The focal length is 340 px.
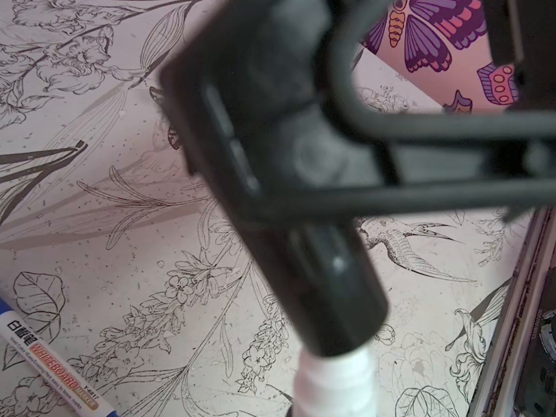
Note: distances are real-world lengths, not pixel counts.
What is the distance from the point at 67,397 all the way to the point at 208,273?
120 mm

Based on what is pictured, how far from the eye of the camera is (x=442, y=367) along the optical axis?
11.60 inches

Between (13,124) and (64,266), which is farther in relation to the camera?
(13,124)

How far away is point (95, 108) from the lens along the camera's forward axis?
38.7 cm

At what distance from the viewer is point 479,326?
0.326m

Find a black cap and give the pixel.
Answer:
(337, 296)

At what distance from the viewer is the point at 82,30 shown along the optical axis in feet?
1.482

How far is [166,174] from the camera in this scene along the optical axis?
1.174 feet

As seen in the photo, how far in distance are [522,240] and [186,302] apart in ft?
1.386

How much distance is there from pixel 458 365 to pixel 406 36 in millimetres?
513

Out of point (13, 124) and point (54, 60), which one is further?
point (54, 60)

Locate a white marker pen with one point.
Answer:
(333,407)

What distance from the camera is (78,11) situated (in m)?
0.470

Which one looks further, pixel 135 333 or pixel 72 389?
pixel 135 333

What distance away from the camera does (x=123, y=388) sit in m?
0.249

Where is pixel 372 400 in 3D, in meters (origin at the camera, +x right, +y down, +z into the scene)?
(0.016, 0.031, 0.055)

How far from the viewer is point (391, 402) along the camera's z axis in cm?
27.0

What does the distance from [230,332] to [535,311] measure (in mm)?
341

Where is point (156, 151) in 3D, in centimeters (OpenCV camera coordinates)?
(-11.9, -5.3, 37.1)
